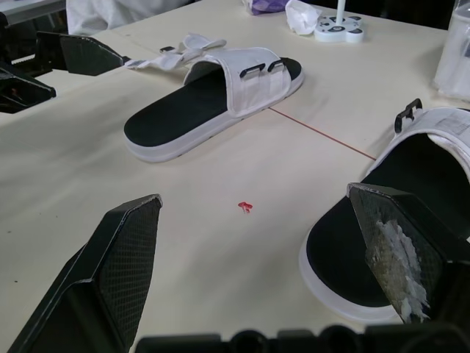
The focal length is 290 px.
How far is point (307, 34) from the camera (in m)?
0.47
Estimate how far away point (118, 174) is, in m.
0.27
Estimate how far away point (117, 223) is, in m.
0.07
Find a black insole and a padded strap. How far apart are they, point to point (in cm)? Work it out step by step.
Black insole: pixel (200, 101), depth ≈ 31.9 cm
Padded strap: pixel (257, 75), depth ≈ 29.9 cm
Difference in the image plane ≈ 6.6 cm
Depth difference = 31.9 − 29.9 = 2.0 cm
Total distance = √(difference in the image plane² + depth difference²) = √(6.6² + 2.0²) = 6.9 cm
